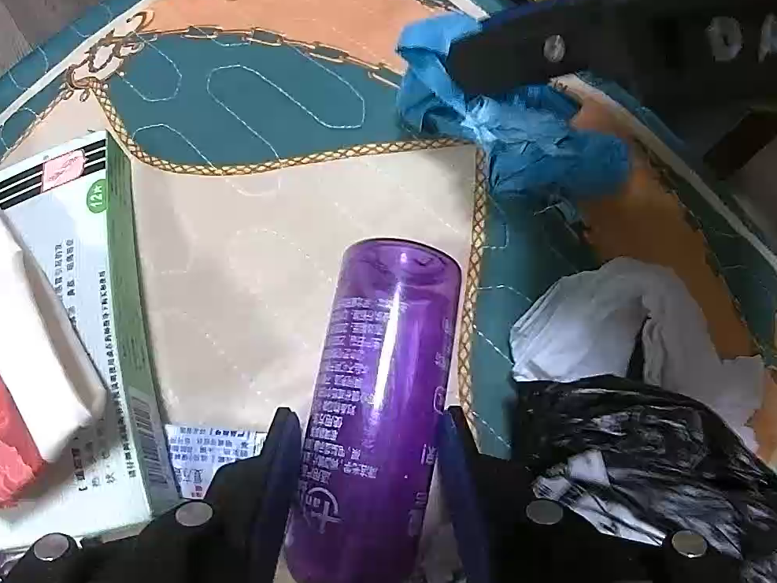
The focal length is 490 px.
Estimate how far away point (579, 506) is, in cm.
9.6
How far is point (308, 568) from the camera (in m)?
0.10
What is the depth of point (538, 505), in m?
0.08
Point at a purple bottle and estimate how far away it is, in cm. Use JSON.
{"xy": [376, 422], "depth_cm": 10.5}
